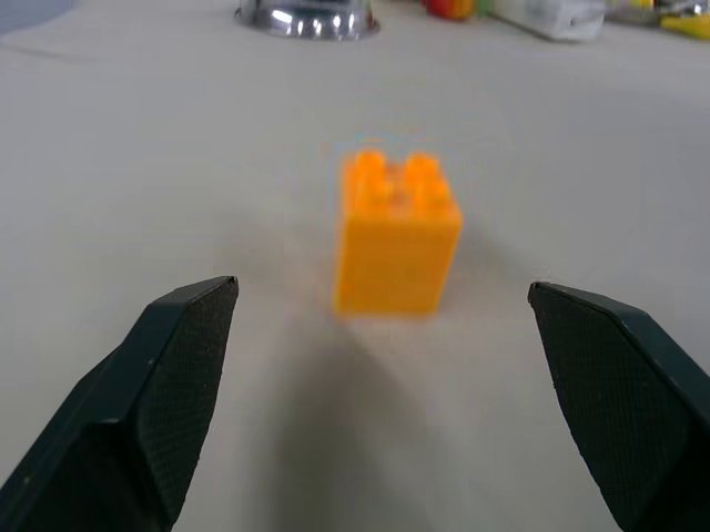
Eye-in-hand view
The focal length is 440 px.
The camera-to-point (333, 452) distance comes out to 10.3 cm.
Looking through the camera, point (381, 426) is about 11.1 cm away.
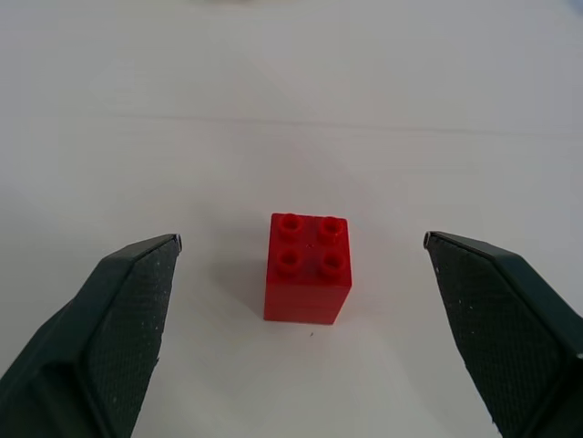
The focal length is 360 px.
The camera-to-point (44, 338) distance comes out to 5.8 cm.
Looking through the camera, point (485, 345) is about 7.3 cm away.
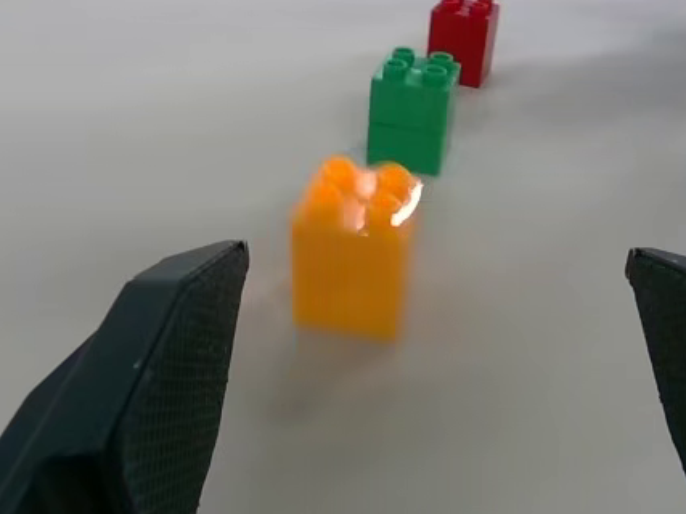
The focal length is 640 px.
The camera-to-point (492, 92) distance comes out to 33.3 cm.
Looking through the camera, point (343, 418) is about 16.5 cm away.
